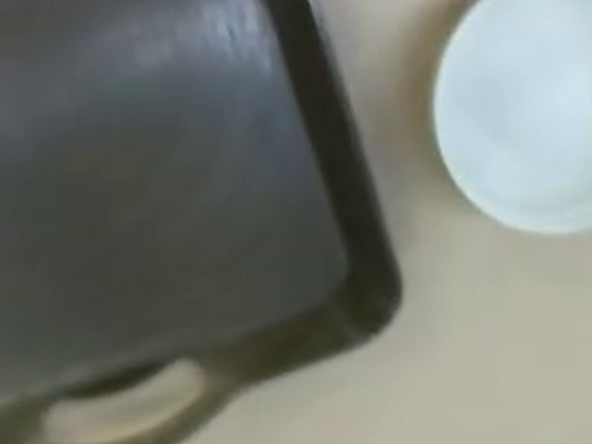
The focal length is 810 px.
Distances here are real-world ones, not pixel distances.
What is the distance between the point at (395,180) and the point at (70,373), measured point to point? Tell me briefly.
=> About 7 in apart.
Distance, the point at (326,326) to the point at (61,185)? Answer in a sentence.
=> My estimate is 6 in.
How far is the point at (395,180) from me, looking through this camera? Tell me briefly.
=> Looks like 16 in.
